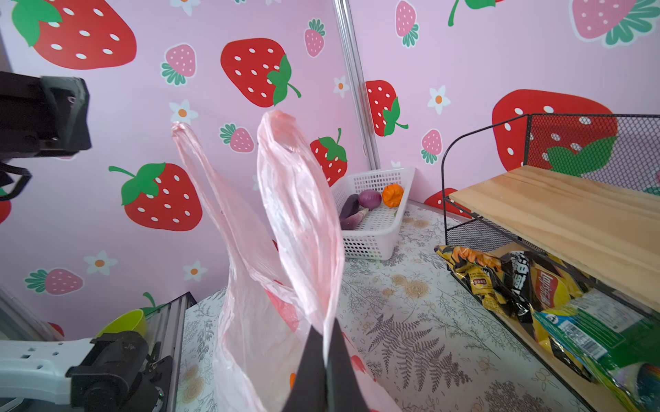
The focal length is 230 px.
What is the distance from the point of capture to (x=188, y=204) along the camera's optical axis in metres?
0.635

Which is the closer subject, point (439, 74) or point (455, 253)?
point (455, 253)

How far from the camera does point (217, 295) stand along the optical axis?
2.090 feet

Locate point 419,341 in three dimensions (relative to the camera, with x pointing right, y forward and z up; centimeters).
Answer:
(15.0, 37.2, -21.3)

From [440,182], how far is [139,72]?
80.6cm

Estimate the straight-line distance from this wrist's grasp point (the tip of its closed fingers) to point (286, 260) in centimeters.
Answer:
3.1

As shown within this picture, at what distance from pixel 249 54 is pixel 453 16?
49.4cm

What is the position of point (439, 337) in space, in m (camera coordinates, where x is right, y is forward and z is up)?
(0.180, 0.368, -0.205)

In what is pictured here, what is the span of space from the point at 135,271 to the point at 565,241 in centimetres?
85.8

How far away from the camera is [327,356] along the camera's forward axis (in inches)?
2.82

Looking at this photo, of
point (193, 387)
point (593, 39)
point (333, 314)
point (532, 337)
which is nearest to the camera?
point (333, 314)

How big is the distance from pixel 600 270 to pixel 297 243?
28.9 cm

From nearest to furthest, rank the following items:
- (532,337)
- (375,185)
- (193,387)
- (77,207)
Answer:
1. (532,337)
2. (193,387)
3. (77,207)
4. (375,185)

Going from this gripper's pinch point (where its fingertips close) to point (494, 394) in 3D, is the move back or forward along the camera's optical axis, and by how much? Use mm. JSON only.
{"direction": "forward", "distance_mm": 195}

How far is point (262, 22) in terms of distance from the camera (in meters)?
0.625

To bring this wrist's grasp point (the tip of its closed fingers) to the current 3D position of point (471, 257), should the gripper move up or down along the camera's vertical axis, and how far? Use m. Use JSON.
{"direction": "down", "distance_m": 0.029}

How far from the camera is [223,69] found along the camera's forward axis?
60.7 centimetres

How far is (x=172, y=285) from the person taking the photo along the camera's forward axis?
662 mm

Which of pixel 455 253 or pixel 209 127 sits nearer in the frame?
pixel 455 253

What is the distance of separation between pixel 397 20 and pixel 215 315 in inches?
32.59

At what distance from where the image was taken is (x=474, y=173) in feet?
1.851

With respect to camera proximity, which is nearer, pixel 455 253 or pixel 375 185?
pixel 455 253

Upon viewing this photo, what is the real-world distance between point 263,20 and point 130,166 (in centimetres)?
49.1

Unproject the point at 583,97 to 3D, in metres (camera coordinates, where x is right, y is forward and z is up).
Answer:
(0.403, 0.361, 0.152)

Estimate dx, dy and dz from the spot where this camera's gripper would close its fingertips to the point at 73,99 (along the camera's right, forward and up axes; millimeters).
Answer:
(-222, 109, 134)

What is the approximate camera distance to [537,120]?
416 mm

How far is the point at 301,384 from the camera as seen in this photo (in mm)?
63
